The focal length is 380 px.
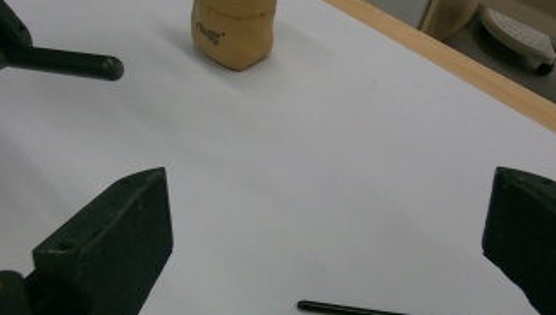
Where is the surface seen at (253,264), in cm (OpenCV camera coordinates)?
(-1.5, 6.9, 24.2)

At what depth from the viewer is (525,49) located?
161.0 centimetres

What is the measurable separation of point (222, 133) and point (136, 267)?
245 millimetres

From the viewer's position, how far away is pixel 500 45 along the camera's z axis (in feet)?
5.88

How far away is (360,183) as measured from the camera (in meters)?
0.30

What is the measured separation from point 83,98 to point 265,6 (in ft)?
0.59

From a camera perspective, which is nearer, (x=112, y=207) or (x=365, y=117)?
(x=112, y=207)

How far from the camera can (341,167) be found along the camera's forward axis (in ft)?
1.01

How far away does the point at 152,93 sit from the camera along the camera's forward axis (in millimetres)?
341

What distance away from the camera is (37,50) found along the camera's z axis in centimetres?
19.4

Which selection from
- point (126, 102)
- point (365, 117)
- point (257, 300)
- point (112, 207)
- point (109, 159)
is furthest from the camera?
point (365, 117)

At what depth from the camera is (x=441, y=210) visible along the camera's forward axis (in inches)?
11.34

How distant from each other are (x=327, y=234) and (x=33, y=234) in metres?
0.19

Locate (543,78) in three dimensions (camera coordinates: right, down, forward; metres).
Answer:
(1.200, -0.359, 1.636)

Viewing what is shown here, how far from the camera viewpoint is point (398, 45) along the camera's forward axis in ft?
1.48

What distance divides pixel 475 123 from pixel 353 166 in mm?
153

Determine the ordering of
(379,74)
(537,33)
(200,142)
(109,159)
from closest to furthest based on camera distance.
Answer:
1. (109,159)
2. (200,142)
3. (379,74)
4. (537,33)

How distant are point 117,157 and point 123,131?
1.08 inches

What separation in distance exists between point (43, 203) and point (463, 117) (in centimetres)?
37.0

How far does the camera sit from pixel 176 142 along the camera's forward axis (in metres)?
0.30

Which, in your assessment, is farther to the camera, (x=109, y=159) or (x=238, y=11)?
(x=238, y=11)

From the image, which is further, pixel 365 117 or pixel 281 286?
pixel 365 117

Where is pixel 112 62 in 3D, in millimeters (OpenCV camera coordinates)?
(-78, -45, 179)
